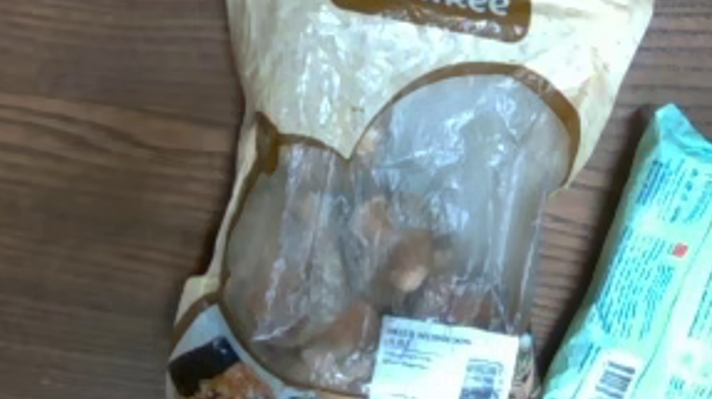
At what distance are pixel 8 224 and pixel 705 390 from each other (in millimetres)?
273

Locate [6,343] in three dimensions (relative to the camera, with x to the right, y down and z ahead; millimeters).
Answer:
(-137, 57, 315)

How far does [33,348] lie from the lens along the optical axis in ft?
1.03

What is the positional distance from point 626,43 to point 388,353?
0.454 ft

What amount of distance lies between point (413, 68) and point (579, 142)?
0.214ft

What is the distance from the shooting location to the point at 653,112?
12.34 inches

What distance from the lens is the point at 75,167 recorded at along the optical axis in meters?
0.31

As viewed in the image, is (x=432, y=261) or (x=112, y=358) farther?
(x=112, y=358)

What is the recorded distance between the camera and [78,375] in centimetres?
31.8

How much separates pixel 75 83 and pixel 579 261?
0.21 m

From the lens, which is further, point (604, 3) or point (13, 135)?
point (13, 135)

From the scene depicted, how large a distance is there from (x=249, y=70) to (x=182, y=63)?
0.127ft

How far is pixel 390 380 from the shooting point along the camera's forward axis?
28.7 cm

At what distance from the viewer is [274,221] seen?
0.28 meters

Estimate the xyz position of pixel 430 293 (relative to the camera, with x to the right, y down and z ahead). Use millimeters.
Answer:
(26, 33, 284)

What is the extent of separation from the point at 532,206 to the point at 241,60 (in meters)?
0.11

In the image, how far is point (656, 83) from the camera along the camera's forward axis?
0.31 metres

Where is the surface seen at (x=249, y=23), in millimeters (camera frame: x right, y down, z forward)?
(-37, -60, 277)

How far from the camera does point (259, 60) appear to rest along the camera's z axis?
27.5 centimetres

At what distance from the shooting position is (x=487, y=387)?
0.941 ft

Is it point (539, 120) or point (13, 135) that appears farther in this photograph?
point (13, 135)
